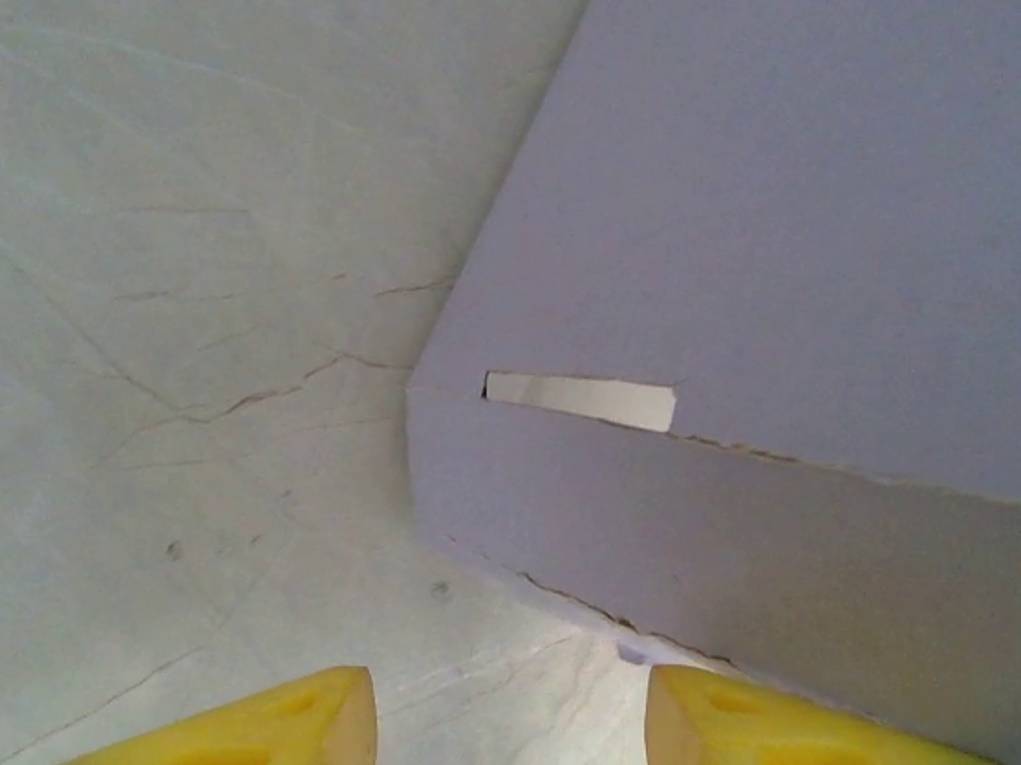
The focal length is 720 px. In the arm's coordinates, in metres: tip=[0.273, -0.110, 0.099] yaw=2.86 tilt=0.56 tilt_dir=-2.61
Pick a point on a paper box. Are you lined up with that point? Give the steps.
Paper box: at (815, 542)
Going straight down, the gripper lands at: (369, 567)
Error right in the picture ≈ 0.027 m
Error up in the picture ≈ 0.023 m
Picture right, in the arm's axes = (cos(yaw), sin(yaw)) = (cos(2.86), sin(2.86)) = (-0.961, 0.278)
Picture up, in the arm's axes = (-sin(yaw), cos(yaw)) = (-0.278, -0.961)
Move = error right * picture right + error up * picture up = 0.027 * (-0.961, 0.278) + 0.023 * (-0.278, -0.961) = (-0.032, -0.015) m
Goal = tip + move = (0.273, -0.110) + (-0.032, -0.015) = (0.241, -0.125) m
Length of the move = sqrt((-0.032)^2 + (-0.015)^2) = 0.035 m
Lined up (within 0.02 m)? 0.035 >= 0.02, so no
